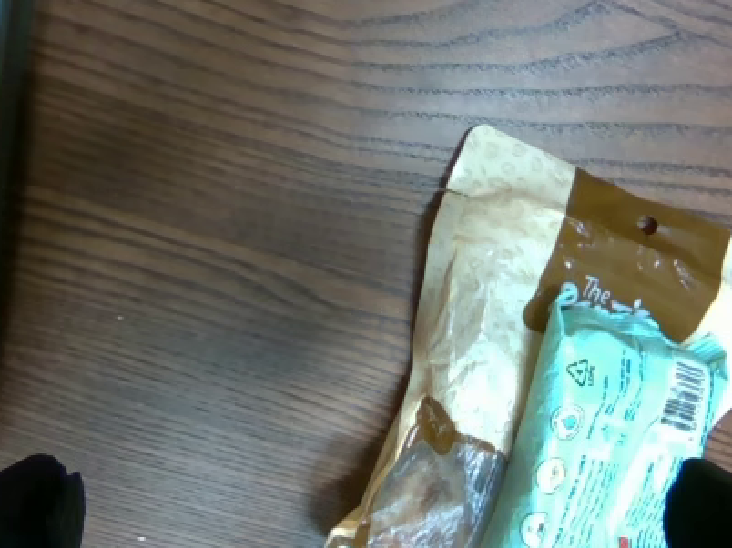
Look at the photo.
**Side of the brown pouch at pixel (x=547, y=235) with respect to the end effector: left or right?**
Right.

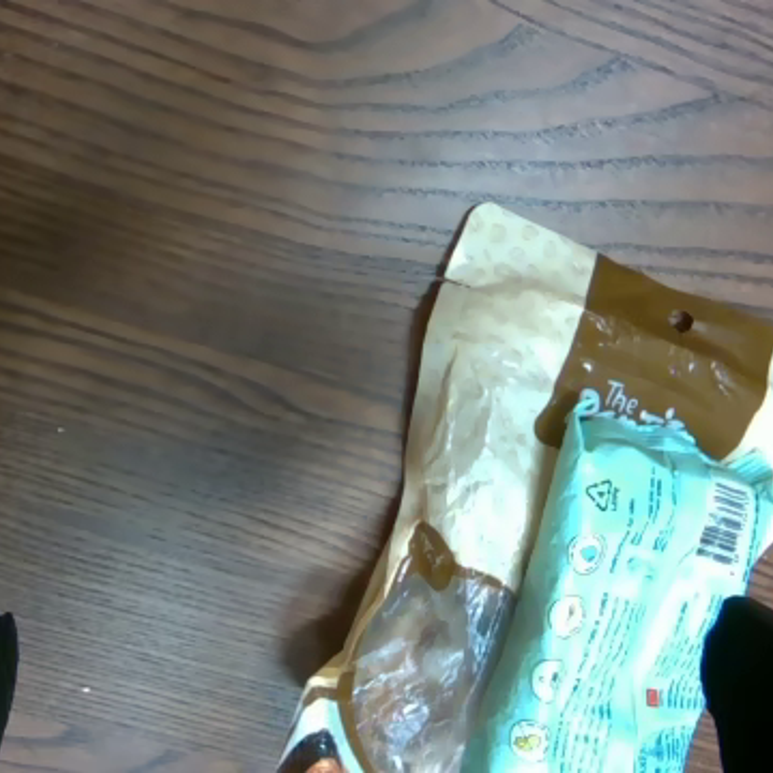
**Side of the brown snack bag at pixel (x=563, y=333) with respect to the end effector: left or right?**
Right.

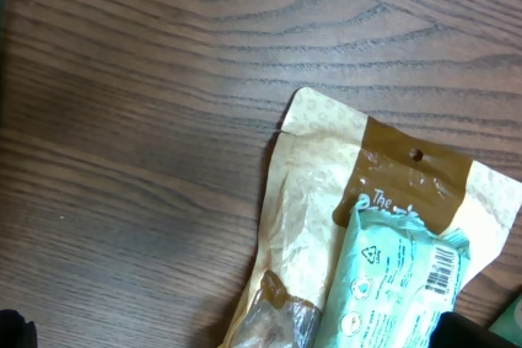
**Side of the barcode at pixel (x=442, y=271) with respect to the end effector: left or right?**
Right.

